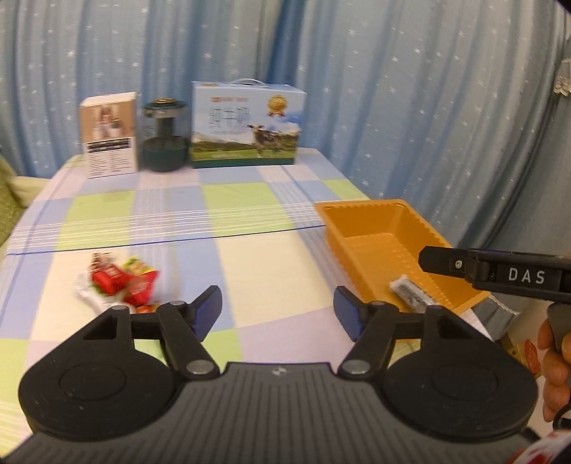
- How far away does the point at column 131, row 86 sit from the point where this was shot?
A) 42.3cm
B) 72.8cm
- B
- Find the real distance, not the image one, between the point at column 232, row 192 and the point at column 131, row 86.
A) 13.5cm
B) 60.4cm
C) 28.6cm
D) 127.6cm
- B
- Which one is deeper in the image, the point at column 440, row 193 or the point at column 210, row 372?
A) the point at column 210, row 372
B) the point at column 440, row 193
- B
